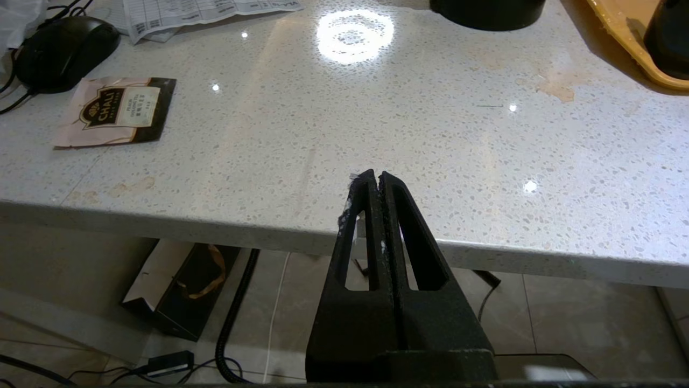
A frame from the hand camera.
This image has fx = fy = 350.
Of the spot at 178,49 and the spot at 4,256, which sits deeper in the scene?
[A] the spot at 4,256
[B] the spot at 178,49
[A] the spot at 4,256
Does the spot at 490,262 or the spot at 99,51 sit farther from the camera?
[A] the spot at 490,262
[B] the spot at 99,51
[B] the spot at 99,51
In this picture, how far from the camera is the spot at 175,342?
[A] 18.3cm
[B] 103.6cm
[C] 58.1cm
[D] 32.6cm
[B] 103.6cm
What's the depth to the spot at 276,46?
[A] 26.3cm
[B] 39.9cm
[B] 39.9cm
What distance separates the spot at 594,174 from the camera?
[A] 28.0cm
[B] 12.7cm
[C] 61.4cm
[A] 28.0cm
